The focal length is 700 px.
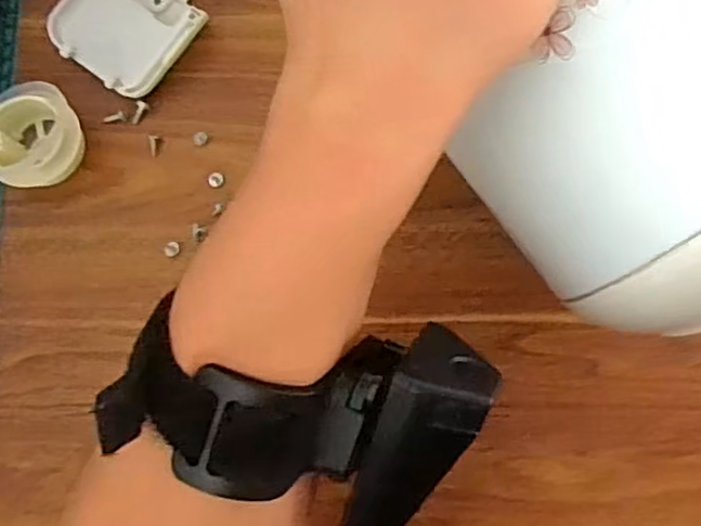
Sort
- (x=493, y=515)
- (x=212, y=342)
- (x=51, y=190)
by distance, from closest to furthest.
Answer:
(x=212, y=342) < (x=493, y=515) < (x=51, y=190)

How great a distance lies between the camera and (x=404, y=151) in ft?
0.55

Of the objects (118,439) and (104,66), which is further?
(104,66)

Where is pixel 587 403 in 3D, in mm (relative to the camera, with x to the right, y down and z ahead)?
(110, 64, 322)

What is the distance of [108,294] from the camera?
35.1cm

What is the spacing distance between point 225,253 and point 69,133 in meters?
0.20

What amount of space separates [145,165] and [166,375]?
0.19 meters

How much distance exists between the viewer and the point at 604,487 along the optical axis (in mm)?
314

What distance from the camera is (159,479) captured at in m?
0.20

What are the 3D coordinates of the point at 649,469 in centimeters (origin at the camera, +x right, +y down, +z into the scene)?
(13.3, 9.1, 31.2)

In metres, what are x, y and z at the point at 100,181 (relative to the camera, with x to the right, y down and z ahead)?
(-0.124, -0.042, 0.362)

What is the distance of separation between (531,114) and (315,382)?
104mm

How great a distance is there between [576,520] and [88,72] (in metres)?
0.32

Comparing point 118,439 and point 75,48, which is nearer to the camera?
point 118,439

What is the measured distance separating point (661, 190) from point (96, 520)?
0.18m

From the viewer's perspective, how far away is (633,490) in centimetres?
31.2

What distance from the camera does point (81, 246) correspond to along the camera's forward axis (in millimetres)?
359

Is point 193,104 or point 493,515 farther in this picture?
point 193,104

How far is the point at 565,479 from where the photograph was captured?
0.32 m

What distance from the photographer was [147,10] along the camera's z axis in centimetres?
37.1

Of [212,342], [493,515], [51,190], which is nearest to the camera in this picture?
[212,342]

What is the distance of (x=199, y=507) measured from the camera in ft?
0.68
